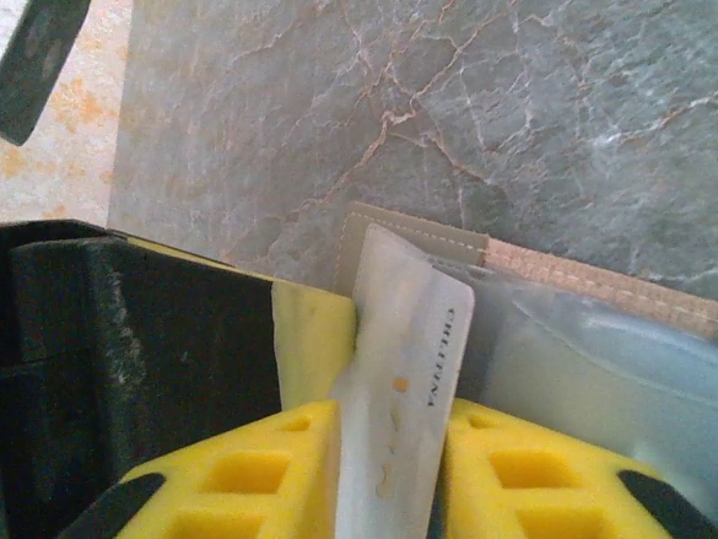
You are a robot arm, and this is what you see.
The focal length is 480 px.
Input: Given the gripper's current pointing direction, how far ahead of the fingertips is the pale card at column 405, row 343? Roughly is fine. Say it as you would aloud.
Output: one centimetre
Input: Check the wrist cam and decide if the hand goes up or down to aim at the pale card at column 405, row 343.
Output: up
